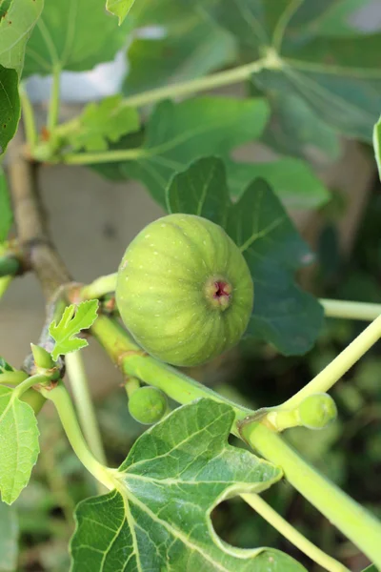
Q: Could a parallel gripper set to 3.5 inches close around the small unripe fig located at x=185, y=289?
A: yep
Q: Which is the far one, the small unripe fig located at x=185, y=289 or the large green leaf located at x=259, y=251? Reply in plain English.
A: The large green leaf is the farther one.
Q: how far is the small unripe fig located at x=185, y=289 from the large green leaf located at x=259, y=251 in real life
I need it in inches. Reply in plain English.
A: Around 3.4 inches, point to point.
